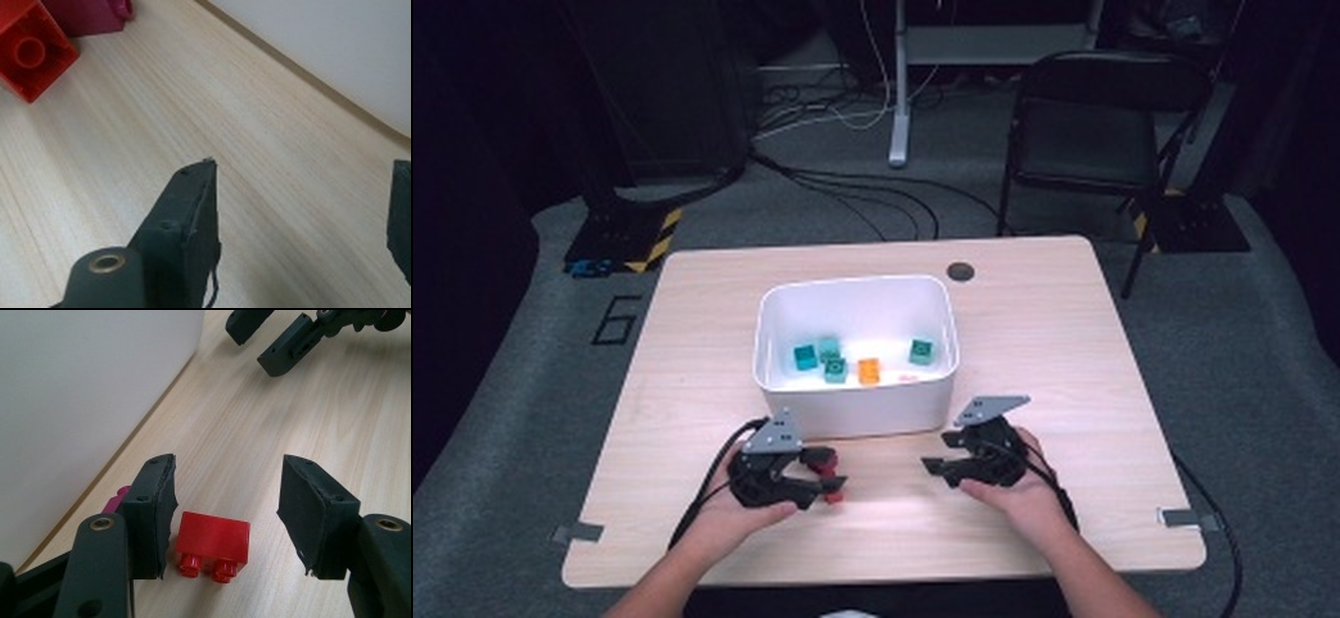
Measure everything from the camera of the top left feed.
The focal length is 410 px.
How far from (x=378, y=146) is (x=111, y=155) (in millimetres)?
100

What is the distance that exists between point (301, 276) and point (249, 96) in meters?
0.07

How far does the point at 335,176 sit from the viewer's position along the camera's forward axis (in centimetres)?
13.3

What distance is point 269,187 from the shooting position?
13.8 cm

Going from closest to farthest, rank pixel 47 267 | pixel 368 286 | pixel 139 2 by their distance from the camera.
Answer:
pixel 368 286
pixel 47 267
pixel 139 2

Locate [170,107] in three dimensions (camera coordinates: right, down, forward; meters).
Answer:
(-0.013, -0.019, 0.169)

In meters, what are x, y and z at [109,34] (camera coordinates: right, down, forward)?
(-0.044, -0.057, 0.203)

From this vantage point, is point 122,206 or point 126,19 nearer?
point 122,206

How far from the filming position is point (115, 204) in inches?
5.96

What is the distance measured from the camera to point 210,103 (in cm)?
16.4

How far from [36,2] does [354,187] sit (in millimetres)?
143

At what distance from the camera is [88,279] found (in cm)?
6.3

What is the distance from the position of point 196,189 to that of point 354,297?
6.7 cm

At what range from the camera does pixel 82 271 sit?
0.07 m

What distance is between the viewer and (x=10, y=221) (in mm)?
160

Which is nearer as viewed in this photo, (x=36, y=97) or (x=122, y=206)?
(x=122, y=206)

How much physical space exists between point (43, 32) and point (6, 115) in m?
0.04

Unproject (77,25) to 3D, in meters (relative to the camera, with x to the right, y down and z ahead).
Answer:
(-0.058, -0.060, 0.201)

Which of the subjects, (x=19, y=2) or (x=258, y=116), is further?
(x=19, y=2)

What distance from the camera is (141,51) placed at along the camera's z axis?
0.19 meters

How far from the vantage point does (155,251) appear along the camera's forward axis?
0.204ft

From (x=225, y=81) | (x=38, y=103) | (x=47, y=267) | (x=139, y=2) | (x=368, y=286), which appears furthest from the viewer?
(x=139, y=2)

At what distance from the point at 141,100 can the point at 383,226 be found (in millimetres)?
109
